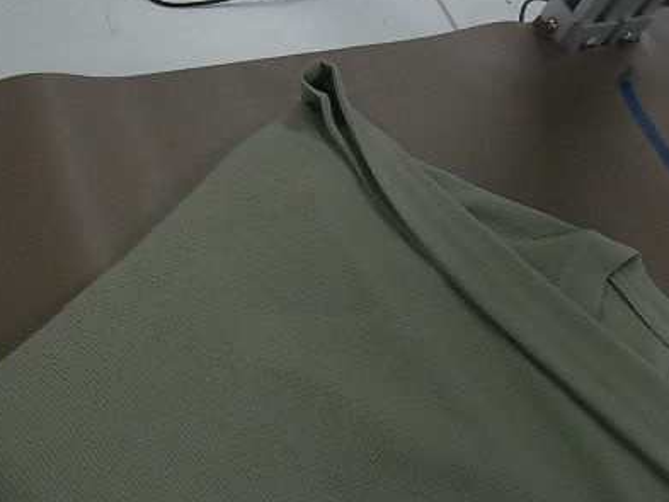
(1) From this vantage point, how far off is the spot at pixel <2, 223>?
Options: 17.9 centimetres | 34.4 centimetres | 4.8 centimetres | 9.3 centimetres
Solution: 34.4 centimetres
(2) Could you check which is nearer to the camera, the spot at pixel <511, 57> or the spot at pixel <193, 133>?
Options: the spot at pixel <511, 57> | the spot at pixel <193, 133>
Solution: the spot at pixel <193, 133>
(3) Range to the spot at pixel <460, 182>?
Options: 84.4 centimetres | 43.1 centimetres
Solution: 43.1 centimetres
(4) Relative to the camera, is the spot at pixel <230, 455> farther off than the spot at pixel <213, 68>?
Options: Yes | No
Solution: No
(5) Would you say the spot at pixel <43, 113> sits under 18 centimetres away from the camera?
Options: Yes | No
Solution: No
(6) How far off is the spot at pixel <43, 113> from the spot at pixel <460, 182>?
Options: 21.8 centimetres | 11.8 centimetres
Solution: 21.8 centimetres
